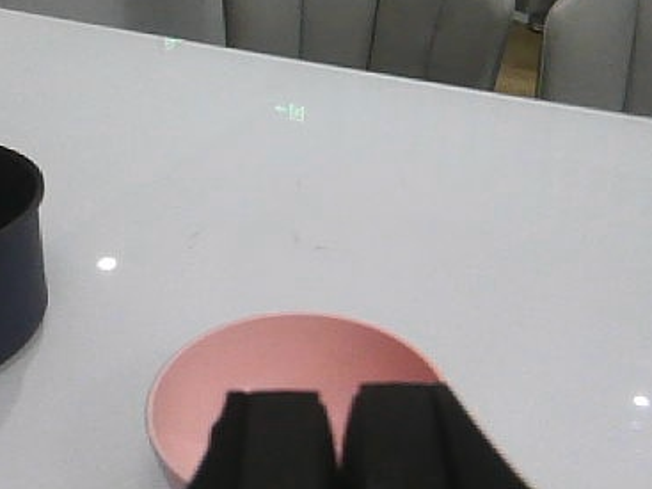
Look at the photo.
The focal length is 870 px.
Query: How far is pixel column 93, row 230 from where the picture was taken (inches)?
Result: 24.7
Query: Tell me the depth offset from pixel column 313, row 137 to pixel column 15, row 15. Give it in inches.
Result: 12.0
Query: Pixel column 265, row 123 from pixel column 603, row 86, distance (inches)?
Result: 25.0
